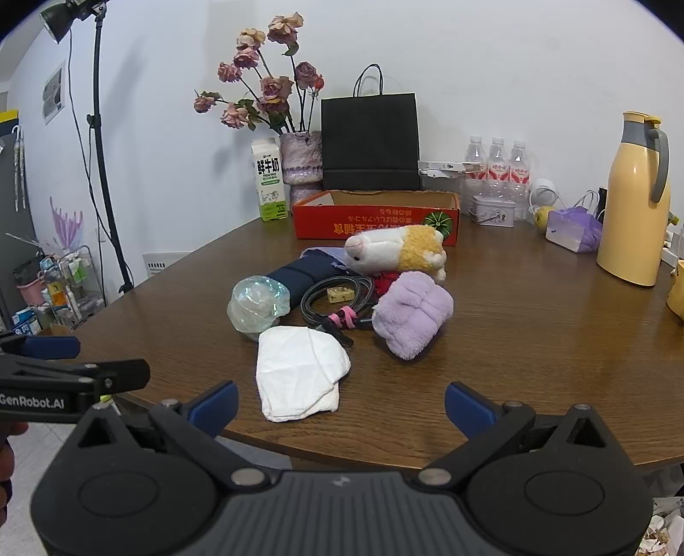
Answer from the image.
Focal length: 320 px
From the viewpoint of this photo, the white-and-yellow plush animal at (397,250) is 34.7cm away.
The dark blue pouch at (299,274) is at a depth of 40.5cm.
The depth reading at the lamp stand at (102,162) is 68.2cm.
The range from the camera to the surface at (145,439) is 7.1cm.
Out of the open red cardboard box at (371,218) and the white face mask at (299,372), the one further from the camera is the open red cardboard box.
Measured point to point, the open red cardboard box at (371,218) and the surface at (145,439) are 56.1cm apart.
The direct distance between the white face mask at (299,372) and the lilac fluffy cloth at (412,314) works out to 10.7cm.
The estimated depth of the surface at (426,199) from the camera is 74.0cm.
